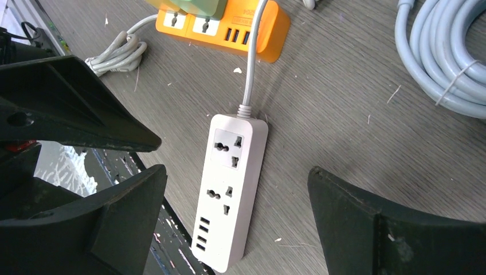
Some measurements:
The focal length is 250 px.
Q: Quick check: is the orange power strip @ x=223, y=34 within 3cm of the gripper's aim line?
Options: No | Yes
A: Yes
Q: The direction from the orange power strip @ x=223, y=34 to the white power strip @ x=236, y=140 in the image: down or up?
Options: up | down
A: down
